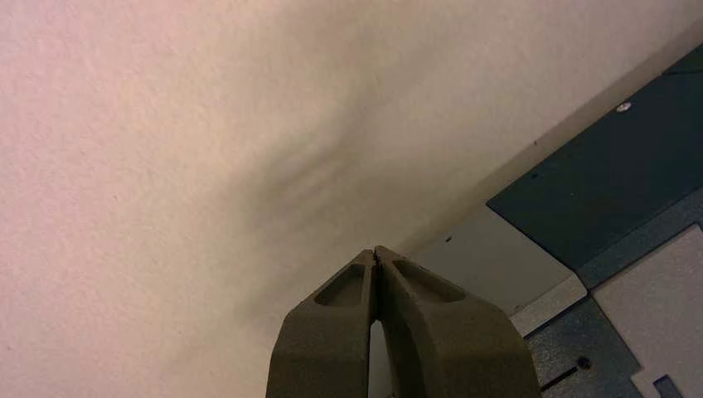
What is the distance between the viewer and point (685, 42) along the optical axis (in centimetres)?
17.6

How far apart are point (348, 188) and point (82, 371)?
20.2 centimetres

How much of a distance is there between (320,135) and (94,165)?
0.382 ft

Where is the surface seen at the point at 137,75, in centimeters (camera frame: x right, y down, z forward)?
(-10.2, -6.0, 17.1)

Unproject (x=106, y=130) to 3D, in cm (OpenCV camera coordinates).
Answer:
(-12.1, -3.5, 17.7)

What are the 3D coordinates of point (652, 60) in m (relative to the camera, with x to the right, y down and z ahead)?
(0.151, -0.070, 0.178)

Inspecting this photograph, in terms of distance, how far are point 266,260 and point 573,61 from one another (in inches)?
7.50

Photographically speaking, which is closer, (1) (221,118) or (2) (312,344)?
(2) (312,344)

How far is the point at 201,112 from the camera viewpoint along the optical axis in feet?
0.582

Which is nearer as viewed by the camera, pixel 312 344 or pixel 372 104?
pixel 312 344

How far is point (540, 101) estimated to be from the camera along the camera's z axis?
18.2cm

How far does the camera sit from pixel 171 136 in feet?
0.591

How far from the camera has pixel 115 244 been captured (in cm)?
19.5

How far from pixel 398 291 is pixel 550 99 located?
144 mm

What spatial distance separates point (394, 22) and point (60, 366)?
0.277 meters

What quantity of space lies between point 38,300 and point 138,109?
0.129 metres

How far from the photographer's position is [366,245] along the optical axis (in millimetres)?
202

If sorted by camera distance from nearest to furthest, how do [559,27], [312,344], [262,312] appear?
1. [312,344]
2. [559,27]
3. [262,312]

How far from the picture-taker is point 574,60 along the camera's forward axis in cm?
17.7

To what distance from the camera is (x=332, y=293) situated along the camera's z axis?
0.315 feet

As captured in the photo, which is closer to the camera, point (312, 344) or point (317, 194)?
point (312, 344)

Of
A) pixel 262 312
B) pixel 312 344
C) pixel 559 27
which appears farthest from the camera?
pixel 262 312

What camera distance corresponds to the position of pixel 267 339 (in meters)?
0.219
